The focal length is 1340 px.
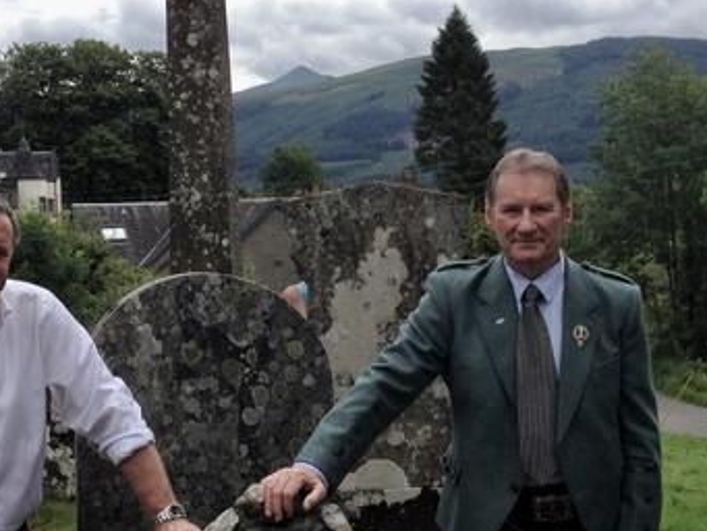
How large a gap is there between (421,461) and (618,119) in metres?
58.0

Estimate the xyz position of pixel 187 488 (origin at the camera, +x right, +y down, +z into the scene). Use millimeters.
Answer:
(-688, 925, 5522)

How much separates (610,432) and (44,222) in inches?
1414

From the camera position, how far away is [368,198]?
8.02 m

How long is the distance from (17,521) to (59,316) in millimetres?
612

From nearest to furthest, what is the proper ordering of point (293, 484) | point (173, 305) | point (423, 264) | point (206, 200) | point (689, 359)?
point (293, 484)
point (173, 305)
point (206, 200)
point (423, 264)
point (689, 359)

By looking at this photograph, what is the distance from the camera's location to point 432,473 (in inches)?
312

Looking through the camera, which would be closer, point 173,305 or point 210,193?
point 173,305

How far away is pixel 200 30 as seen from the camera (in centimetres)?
692

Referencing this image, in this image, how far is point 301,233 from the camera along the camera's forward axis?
8.10 metres

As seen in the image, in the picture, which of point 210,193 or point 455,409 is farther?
point 210,193

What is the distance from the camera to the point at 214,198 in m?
6.92

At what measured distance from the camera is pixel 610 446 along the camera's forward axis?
4.00m

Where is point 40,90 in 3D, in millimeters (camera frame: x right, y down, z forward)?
(-17364, -9731, 73310)

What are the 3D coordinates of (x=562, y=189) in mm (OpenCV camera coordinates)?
(603, -219, 3918)

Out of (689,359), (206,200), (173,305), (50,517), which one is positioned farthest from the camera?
(689,359)

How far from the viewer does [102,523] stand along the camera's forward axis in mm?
5429

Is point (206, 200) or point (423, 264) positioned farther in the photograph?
point (423, 264)

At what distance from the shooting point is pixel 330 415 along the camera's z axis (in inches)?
158

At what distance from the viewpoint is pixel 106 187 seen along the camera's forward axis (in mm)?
74117

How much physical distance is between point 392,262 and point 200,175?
64.5 inches

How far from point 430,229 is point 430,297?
400 cm

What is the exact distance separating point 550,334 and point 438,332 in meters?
0.33
